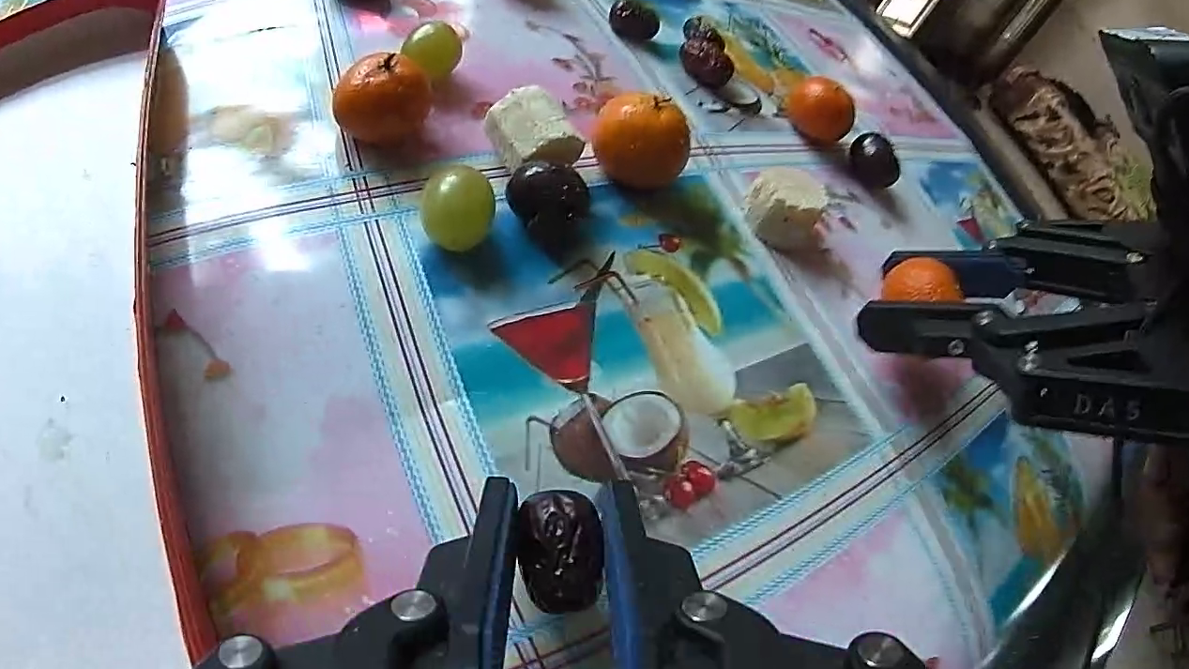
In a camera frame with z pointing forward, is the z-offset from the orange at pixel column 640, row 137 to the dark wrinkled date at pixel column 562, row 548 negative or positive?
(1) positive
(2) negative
2
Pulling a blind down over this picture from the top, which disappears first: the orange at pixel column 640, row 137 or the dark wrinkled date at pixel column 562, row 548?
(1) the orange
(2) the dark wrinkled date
1
